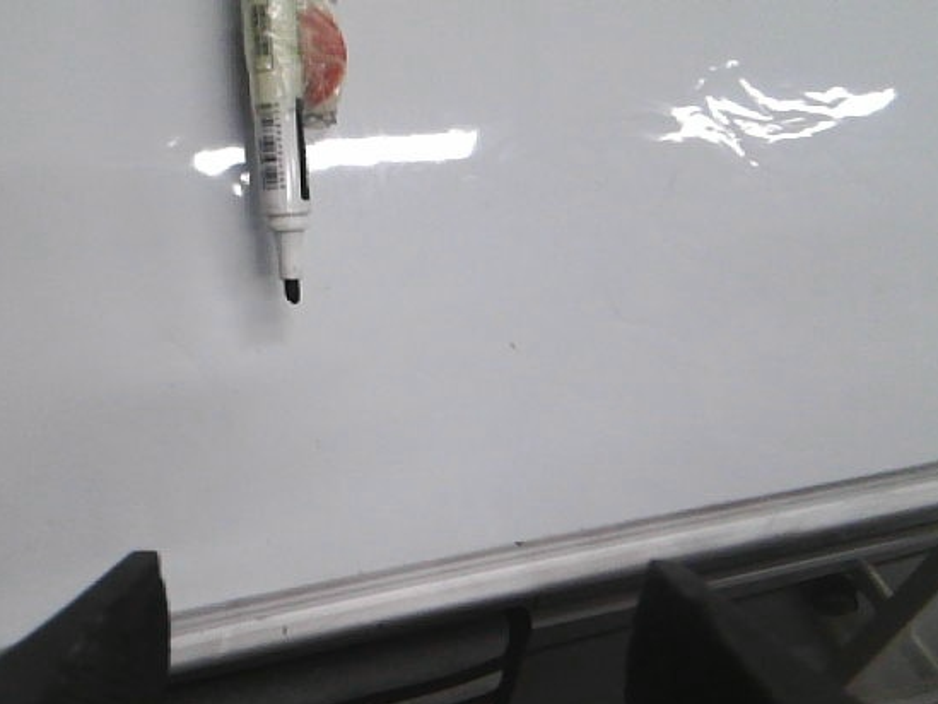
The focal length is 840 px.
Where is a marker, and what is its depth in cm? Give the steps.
Position in the image: (272, 33)
Opposite edges: (253, 153), (303, 148)
Apparent span = sqrt((303 - 253)^2 + (153 - 148)^2) = 50 px
Actual span ≈ 1.4 cm
Depth = focal length * actual span / apparent span = 840 * 1.4 / 50 = 23.5 cm
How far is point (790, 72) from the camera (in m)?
0.31
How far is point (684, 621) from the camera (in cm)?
9.7
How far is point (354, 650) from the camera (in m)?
0.40
